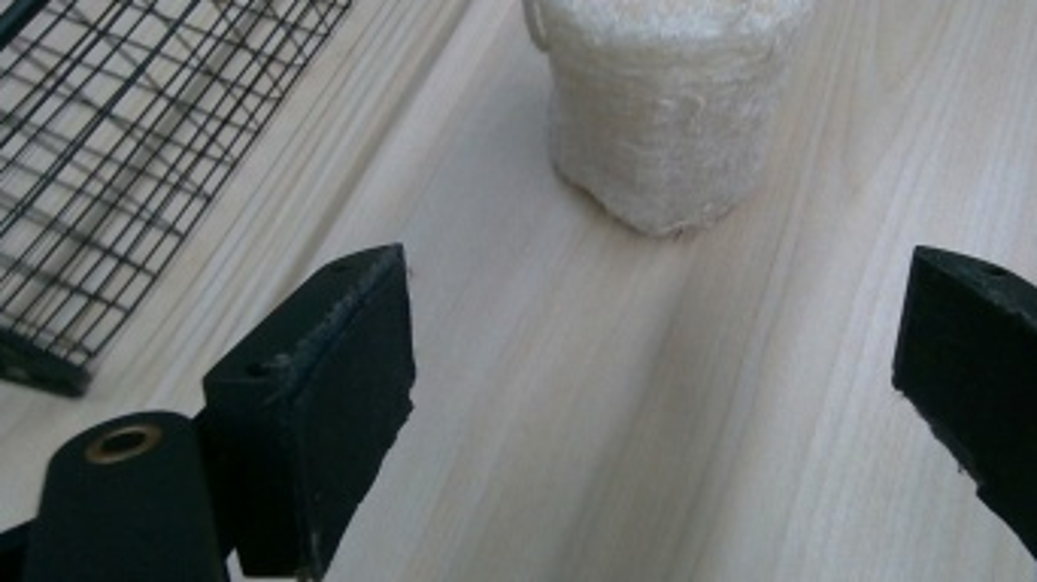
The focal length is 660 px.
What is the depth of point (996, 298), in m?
0.078
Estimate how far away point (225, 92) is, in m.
0.209
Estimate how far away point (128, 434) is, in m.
0.064
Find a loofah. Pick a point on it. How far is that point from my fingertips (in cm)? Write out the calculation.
Where the fingertips would meet: pixel (653, 286), depth ≈ 11.4 cm
Loofah: pixel (668, 46), depth ≈ 12.0 cm
Forward = object depth − fingertip depth = 12.0 − 11.4 = 0.6 cm
Right of the fingertips ≈ 0.3 cm
Down from the fingertips ≈ -4.3 cm
Straight-line distance = √(forward² + right² + down²) = √(0.6² + 0.3² + (-4.3)²) = 4.4 cm
